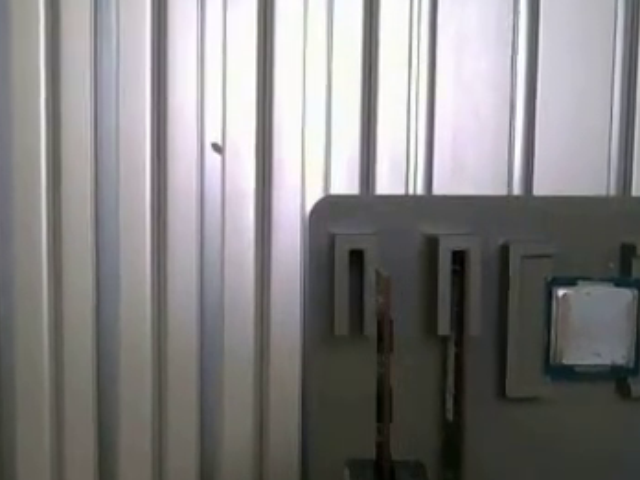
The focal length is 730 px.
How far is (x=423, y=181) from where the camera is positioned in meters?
0.28

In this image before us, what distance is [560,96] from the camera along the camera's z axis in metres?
0.28

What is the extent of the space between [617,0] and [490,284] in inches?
4.69

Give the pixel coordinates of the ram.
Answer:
(381, 366)

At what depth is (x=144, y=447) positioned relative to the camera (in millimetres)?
281

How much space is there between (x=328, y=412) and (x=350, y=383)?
0.01 m

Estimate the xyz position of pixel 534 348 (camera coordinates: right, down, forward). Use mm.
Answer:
(79, 40, 264)

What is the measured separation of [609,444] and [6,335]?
0.777ft

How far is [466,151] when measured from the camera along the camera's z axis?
27.9 centimetres

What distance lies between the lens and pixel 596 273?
0.882ft

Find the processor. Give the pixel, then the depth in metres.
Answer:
[594,330], 0.262 metres

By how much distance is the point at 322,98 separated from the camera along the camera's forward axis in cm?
27.9

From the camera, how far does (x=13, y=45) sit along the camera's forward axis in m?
0.28

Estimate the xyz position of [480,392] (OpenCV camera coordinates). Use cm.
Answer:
(6.1, 5.8, 27.3)

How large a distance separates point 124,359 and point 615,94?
0.21 metres

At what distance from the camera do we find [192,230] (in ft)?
0.92
